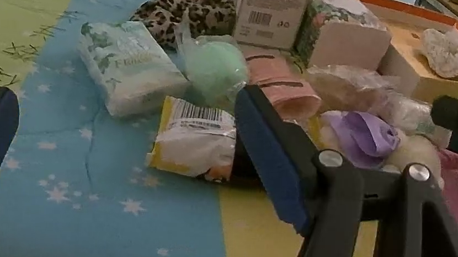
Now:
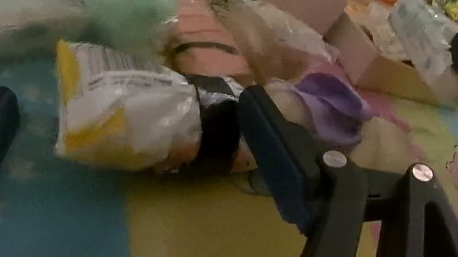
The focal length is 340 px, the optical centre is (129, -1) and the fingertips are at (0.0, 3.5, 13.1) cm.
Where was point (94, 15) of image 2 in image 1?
[191, 82]
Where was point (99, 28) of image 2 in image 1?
[194, 91]
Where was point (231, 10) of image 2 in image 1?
[295, 63]
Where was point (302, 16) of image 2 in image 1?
[351, 58]
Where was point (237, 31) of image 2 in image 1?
[294, 79]
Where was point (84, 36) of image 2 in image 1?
[183, 96]
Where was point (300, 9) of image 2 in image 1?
[349, 53]
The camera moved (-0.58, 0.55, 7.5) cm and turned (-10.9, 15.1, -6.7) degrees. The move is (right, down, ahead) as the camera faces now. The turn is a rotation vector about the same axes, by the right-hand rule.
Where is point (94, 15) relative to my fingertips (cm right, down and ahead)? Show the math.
In image 1: (191, 82)
Lens distortion: small
With the camera's turn undone = (191, 82) rotated by (10.9, -15.1, 6.7) degrees = (94, 16)
Disparity in y = 16 - 15 = 1 px, too small to triangulate
Depth by eye ≈ 13.9 cm
Right of the camera = (x - centre x) × depth / focal length = (94 - 129) × 13.9 / 340 = -1.4 cm
Down from the camera = (y - centre y) × depth / focal length = (15 - (-1)) × 13.9 / 340 = 0.7 cm
From the fingertips = (right, down, depth) - fingertips = (-1.4, 0.7, 13.9) - (0.0, 3.5, 13.1) = (-1.4, -2.8, 0.8) cm
Between the fingers? no
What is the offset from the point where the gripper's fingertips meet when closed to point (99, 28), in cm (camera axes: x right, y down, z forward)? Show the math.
In image 1: (194, 91)
Lens distortion: small
With the camera's turn undone = (194, 91) rotated by (10.9, -15.1, 6.7) degrees = (96, 25)
Disparity in x = 96 - 99 = -3 px, too small to triangulate
Depth by eye ≈ 13.8 cm
Right of the camera = (x - centre x) × depth / focal length = (99 - 129) × 13.8 / 340 = -1.2 cm
Down from the camera = (y - centre y) × depth / focal length = (28 - (-1)) × 13.8 / 340 = 1.2 cm
From the fingertips = (right, down, depth) - fingertips = (-1.2, 1.2, 13.8) - (0.0, 3.5, 13.1) = (-1.2, -2.3, 0.7) cm
Between the fingers? no
